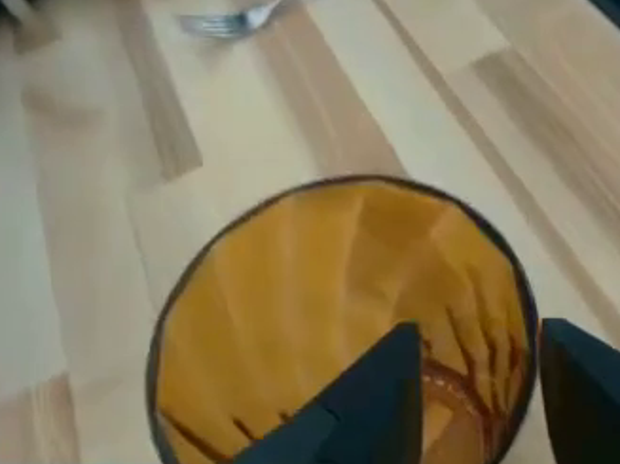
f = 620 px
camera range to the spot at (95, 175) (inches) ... 13.8
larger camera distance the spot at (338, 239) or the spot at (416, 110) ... spot at (416, 110)
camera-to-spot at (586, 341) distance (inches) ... 3.5
